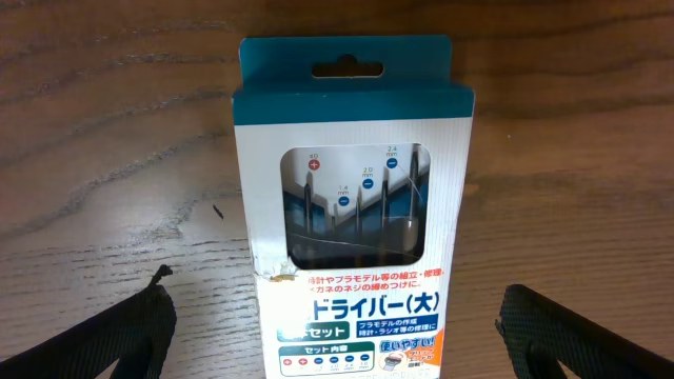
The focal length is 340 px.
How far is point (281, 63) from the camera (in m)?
0.118
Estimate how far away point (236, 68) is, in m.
0.118
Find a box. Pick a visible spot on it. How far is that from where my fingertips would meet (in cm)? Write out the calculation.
Where the fingertips would meet: pixel (333, 313), depth ≈ 9.5 cm
Box: pixel (354, 114), depth ≈ 10.8 cm
Forward = object depth − fingertip depth = 10.8 − 9.5 = 1.3 cm
Right of the fingertips ≈ 0.7 cm
Down from the fingertips ≈ -5.8 cm
Straight-line distance = √(forward² + right² + down²) = √(1.3² + 0.7² + (-5.8)²) = 6.0 cm
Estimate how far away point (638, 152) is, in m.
0.145
